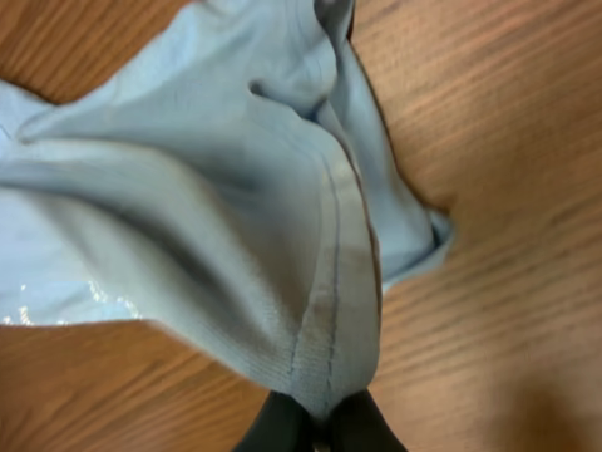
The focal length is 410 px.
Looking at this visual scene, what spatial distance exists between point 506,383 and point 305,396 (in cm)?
22.1

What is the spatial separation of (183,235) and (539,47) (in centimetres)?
22.6

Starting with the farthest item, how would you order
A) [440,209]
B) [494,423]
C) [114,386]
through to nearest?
[114,386] → [494,423] → [440,209]

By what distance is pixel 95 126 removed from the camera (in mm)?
278

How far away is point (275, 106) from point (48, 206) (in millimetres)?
188

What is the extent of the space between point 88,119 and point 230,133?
0.349 feet

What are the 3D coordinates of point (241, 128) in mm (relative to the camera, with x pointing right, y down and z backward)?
(-35, -58, -243)

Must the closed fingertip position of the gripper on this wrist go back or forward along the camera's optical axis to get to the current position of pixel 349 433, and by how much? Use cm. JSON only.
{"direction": "back", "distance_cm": 3.7}

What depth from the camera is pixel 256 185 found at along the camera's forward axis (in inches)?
9.90

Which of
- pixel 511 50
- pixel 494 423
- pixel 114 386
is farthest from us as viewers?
pixel 114 386

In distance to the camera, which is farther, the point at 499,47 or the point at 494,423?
the point at 494,423

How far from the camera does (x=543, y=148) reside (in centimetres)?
20.2

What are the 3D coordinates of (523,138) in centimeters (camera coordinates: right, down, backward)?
(11.5, -4.5, -20.4)

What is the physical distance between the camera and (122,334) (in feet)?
1.107

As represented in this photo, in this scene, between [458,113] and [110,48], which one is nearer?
[458,113]

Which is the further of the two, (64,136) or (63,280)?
(63,280)

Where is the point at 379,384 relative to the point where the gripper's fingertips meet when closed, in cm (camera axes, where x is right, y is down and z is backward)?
(4.9, 7.2, -17.6)

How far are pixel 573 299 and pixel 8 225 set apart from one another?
0.387 meters

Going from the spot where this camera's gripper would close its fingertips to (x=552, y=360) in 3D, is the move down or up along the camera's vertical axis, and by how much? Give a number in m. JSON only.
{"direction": "down", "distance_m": 0.044}

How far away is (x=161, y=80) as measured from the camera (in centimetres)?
25.4

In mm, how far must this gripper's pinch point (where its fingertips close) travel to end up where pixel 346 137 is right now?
157

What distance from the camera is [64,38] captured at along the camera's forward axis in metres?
0.279

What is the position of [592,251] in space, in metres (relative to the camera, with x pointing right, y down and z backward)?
(0.154, 0.014, -0.207)

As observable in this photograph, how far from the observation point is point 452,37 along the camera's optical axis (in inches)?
7.97

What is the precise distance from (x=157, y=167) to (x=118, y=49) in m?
0.082

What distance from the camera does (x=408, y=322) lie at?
0.827 ft

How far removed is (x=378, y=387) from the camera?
27.2 centimetres
